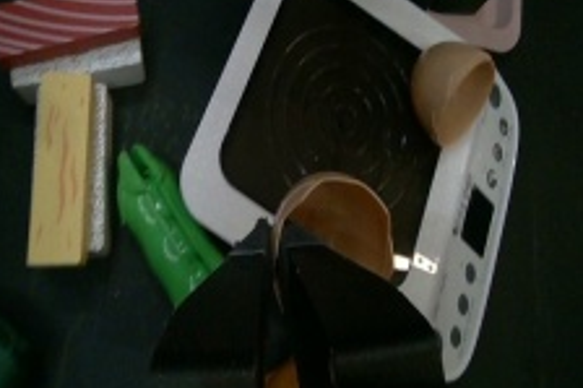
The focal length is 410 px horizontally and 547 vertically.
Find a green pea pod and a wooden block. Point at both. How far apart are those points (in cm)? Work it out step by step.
Green pea pod: pixel (149, 201), depth: about 19.7 cm
Wooden block: pixel (63, 144), depth: about 19.5 cm
Offset across the image: about 4.6 cm
Depth offset = 19.7 - 19.5 = 0.2 cm
Straight-line distance = sqrt(offset across the image^2 + depth offset^2) = sqrt(4.6^2 + 0.2^2) = 4.6 cm
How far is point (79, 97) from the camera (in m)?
0.200
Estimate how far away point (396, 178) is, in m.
0.218
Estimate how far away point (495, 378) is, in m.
0.238
